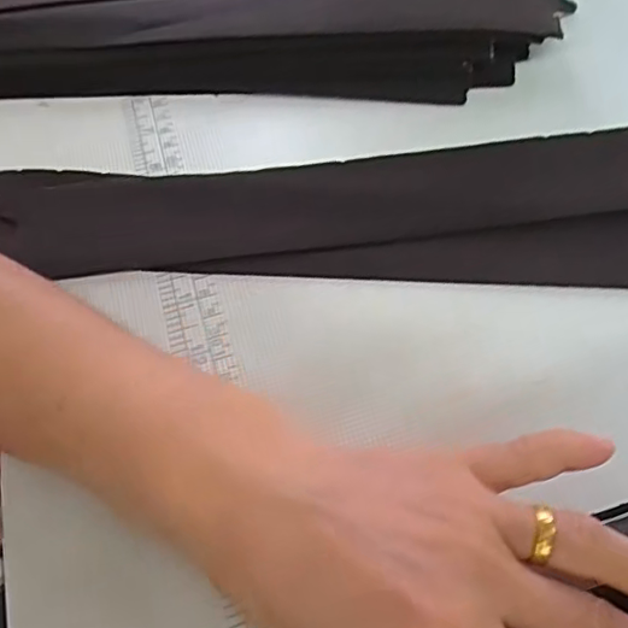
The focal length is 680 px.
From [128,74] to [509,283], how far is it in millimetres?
211

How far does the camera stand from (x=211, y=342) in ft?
0.872

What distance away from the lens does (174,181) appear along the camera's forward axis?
1.017 feet

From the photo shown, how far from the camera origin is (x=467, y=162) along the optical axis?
303 millimetres

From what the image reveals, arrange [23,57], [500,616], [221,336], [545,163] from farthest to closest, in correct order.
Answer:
[23,57] → [545,163] → [221,336] → [500,616]

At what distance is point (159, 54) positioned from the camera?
13.16 inches

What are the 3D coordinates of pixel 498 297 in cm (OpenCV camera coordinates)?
(7.1, -0.7, 26.1)

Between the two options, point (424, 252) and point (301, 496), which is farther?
point (424, 252)

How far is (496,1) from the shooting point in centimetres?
34.1

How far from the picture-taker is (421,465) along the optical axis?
203 millimetres

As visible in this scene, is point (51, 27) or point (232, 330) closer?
point (232, 330)

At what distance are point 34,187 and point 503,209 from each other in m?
0.208

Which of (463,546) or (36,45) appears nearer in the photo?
(463,546)

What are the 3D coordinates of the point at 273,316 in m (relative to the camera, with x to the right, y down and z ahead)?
(-0.016, 0.001, 0.267)

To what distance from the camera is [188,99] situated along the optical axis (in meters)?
0.340

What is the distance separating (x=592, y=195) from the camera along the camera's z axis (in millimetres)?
283

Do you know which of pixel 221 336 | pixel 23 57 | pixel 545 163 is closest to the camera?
pixel 221 336

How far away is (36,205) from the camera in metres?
0.304

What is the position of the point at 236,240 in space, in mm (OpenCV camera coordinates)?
(-32, -31, 286)

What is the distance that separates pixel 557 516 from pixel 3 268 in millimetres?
198

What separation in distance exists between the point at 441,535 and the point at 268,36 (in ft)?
0.811

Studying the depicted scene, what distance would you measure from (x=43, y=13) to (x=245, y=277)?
195 mm

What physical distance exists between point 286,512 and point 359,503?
0.069 ft
